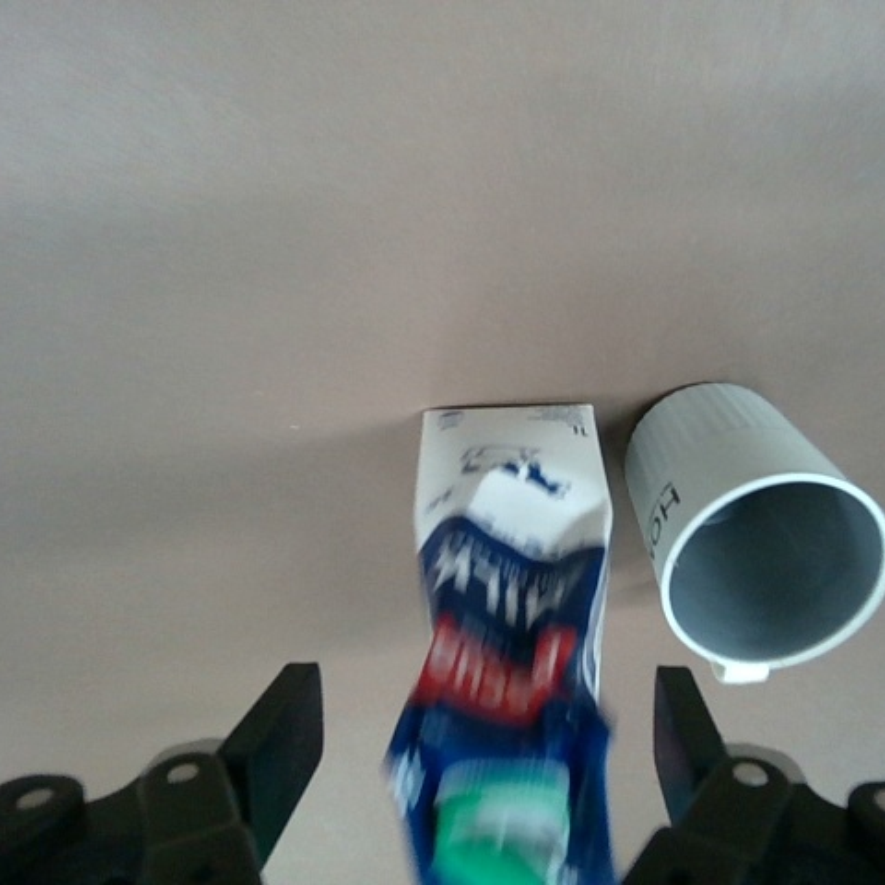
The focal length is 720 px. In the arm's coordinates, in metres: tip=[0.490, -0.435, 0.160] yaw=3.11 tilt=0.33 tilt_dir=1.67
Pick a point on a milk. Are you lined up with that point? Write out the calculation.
Milk: pixel (504, 646)
Spot straight below the gripper: (486, 720)
Gap right in the image ≈ 0.005 m
Gap up in the image ≈ 0.010 m
Image right, in the arm's axes = (cos(yaw), sin(yaw)) = (cos(3.11), sin(3.11)) = (-1.000, 0.032)
Image up, in the arm's axes = (-sin(yaw), cos(yaw)) = (-0.032, -1.000)
Move = gap right × image right + gap up × image up = 0.005 × (-1.000, 0.032) + 0.010 × (-0.032, -1.000) = (-0.005, -0.010) m
Goal = tip + move = (0.490, -0.435) + (-0.005, -0.010) = (0.485, -0.445) m
Distance to move = √((-0.005)² + (-0.010)²) = 0.011 m
Lined up (within 0.02 m)? 0.011 < 0.02, so yes
